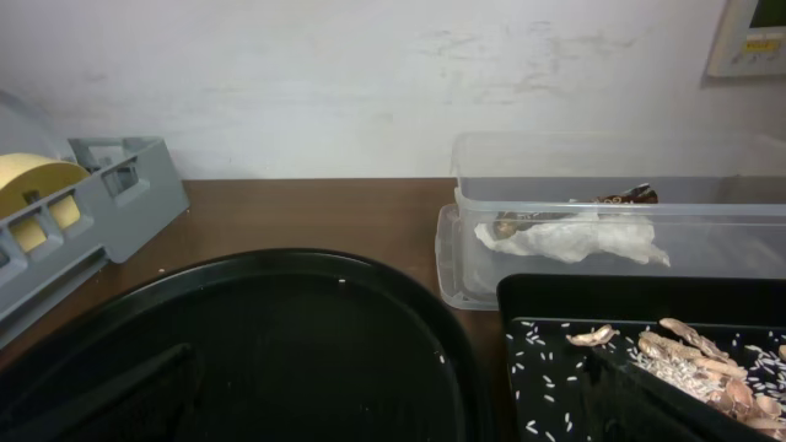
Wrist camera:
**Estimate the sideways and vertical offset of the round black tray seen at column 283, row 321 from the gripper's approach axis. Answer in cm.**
Left: 9.6 centimeters, down: 15.8 centimeters

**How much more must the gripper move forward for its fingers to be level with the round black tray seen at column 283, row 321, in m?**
0.213 meters

